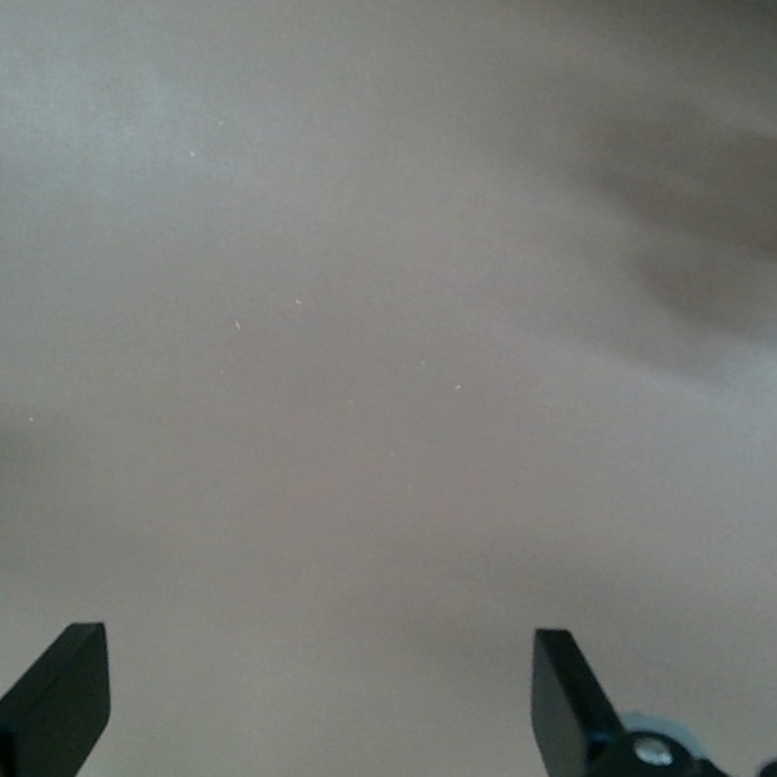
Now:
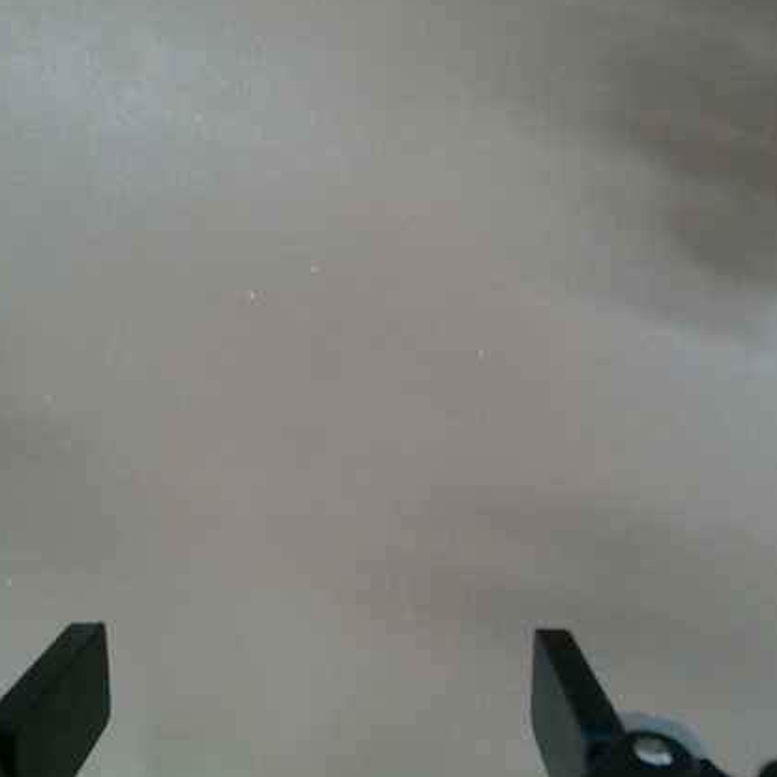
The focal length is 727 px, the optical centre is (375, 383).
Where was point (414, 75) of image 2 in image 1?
[400, 123]
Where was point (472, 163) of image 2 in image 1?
[453, 207]
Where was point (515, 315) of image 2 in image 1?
[491, 352]
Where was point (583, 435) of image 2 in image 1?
[554, 469]
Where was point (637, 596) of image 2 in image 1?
[605, 629]
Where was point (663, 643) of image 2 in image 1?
[630, 676]
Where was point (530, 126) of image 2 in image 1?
[509, 174]
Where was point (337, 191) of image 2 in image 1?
[324, 229]
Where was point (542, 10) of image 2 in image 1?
[521, 67]
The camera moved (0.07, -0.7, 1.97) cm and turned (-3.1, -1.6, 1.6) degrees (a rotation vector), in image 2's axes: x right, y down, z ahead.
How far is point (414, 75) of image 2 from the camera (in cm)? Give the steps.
Same point in image 1: (400, 123)
Lens distortion: small
Corrected for the turn = (400, 123) rotated by (3.1, 1.6, -1.6) degrees = (413, 76)
Parallax in x = 413 - 414 = -1 px, too small to triangulate
Estimated depth ≈ 55.9 cm
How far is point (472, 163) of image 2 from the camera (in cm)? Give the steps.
Same point in image 1: (453, 207)
Lens distortion: small
Corrected for the turn = (453, 207) rotated by (3.1, 1.6, -1.6) degrees = (469, 162)
Parallax in x = 469 - 472 = -3 px, too small to triangulate
Estimated depth ≈ 57.1 cm
